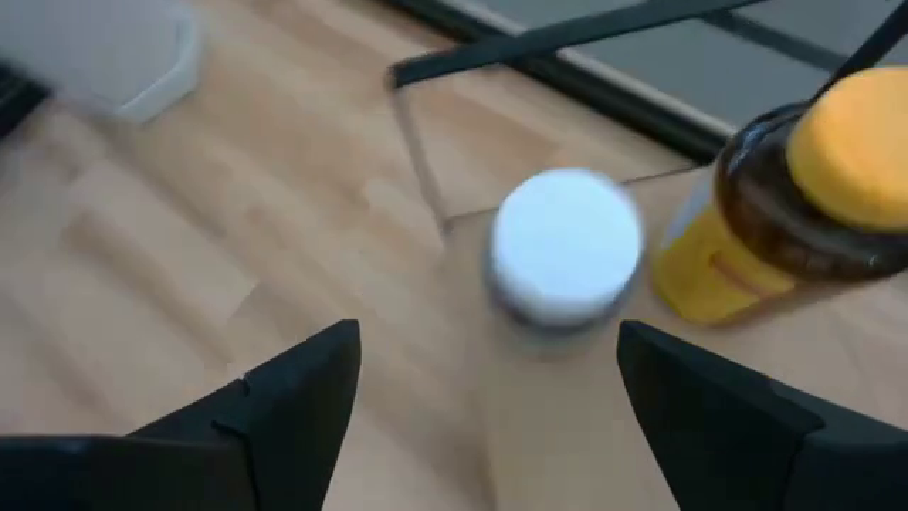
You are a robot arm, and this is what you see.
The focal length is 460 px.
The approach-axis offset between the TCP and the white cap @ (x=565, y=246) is 5 cm.
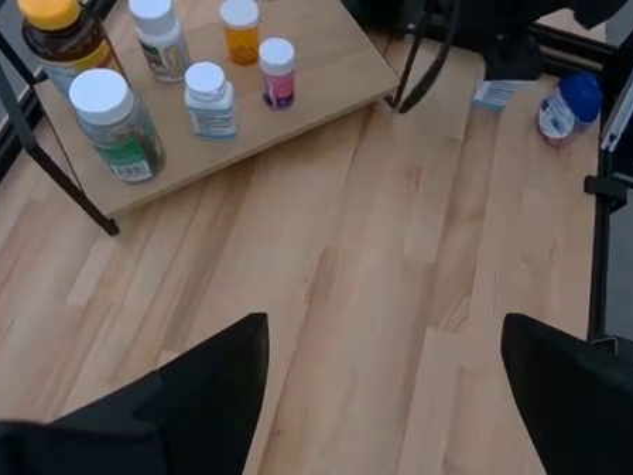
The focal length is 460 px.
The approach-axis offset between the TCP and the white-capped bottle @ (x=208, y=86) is 39 cm.
